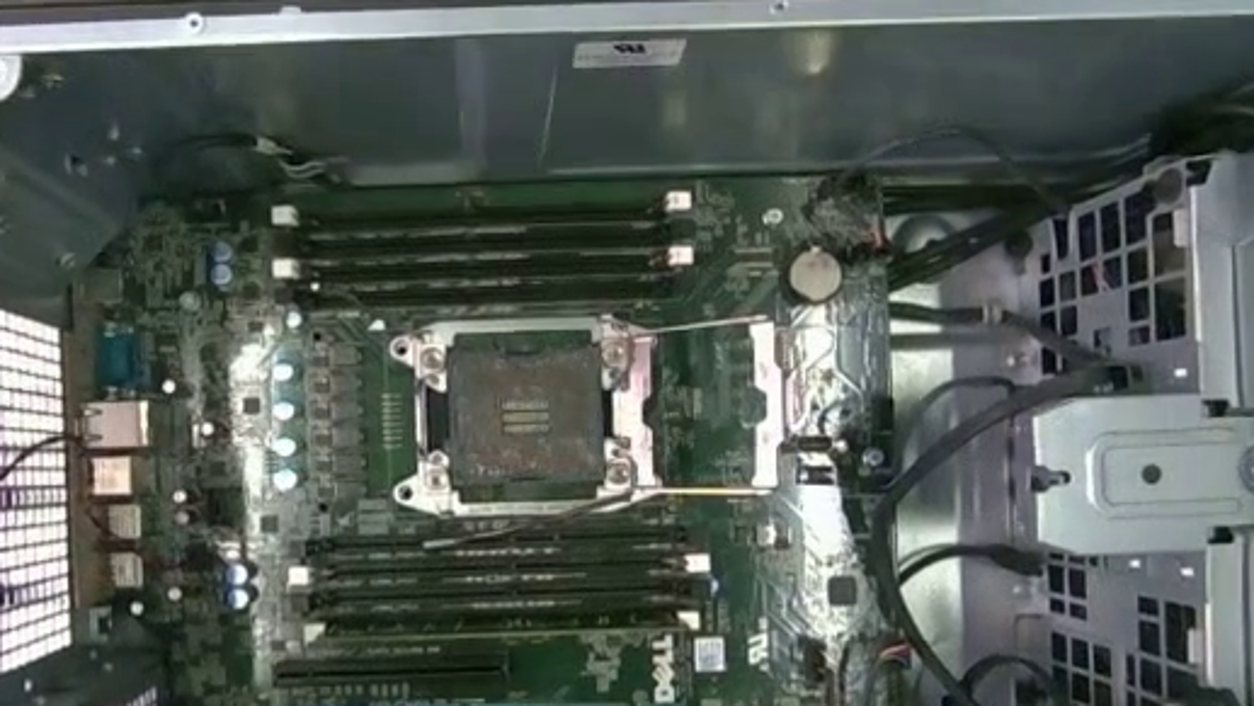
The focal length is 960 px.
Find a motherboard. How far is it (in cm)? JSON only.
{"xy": [513, 445], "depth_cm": 37.0}
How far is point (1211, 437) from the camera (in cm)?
29.2
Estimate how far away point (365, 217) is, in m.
0.374
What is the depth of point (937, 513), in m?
0.387
